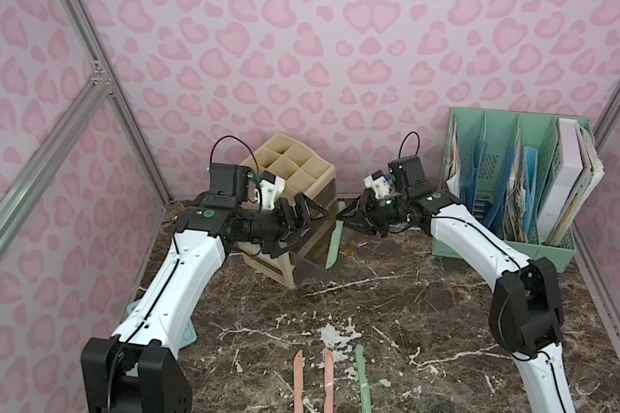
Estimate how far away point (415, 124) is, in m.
1.097
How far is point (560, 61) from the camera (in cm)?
96.8
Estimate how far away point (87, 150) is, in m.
0.928
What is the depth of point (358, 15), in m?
0.897
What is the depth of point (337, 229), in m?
0.940
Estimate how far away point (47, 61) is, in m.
0.802
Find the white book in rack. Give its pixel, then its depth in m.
(578, 169), 0.918 m
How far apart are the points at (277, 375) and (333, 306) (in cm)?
20.4
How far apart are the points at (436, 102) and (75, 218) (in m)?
0.865
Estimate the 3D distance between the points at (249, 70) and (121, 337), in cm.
71.8
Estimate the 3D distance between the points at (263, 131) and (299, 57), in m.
0.226
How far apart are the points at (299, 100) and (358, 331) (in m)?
0.579
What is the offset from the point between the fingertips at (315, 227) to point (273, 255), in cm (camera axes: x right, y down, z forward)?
-7.8, 5.4, -2.1
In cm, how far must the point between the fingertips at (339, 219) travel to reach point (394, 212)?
15.0
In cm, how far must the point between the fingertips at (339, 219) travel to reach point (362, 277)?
18.6
